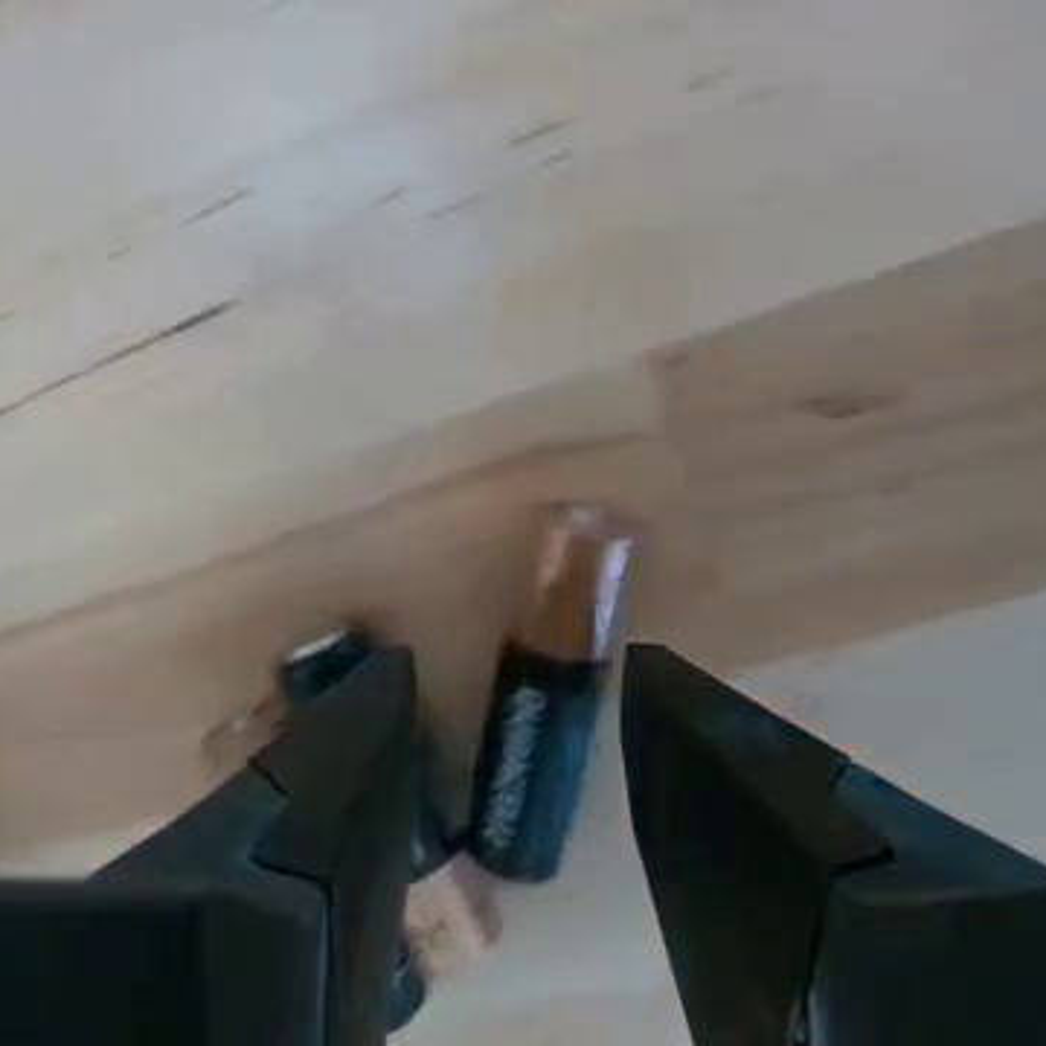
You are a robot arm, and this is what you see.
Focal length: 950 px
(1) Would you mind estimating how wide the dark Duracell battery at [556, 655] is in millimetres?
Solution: 13 mm
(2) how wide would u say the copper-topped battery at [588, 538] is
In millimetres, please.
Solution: 11 mm
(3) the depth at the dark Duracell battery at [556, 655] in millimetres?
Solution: 116 mm
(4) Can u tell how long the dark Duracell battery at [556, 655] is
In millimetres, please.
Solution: 50 mm
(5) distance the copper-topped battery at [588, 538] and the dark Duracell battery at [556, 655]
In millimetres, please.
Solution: 15 mm
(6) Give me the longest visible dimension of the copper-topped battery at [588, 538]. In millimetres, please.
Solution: 20 mm
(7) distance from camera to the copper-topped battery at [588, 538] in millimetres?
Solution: 118 mm
